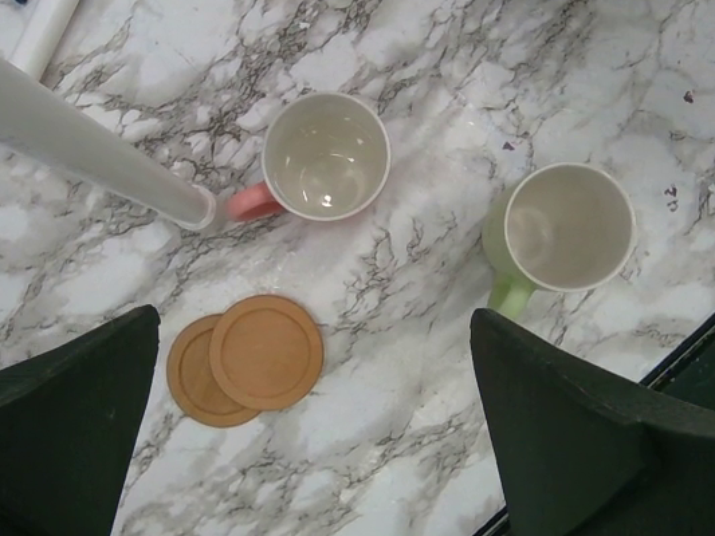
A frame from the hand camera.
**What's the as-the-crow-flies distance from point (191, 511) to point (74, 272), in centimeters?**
about 21.7 centimeters

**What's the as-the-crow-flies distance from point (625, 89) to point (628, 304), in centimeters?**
about 17.6 centimeters

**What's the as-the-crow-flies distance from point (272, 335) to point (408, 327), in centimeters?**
about 10.8 centimeters

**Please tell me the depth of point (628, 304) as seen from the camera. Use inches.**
about 16.8 inches

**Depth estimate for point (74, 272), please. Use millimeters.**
about 425 millimeters

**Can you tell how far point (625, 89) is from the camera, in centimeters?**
about 43.1 centimeters

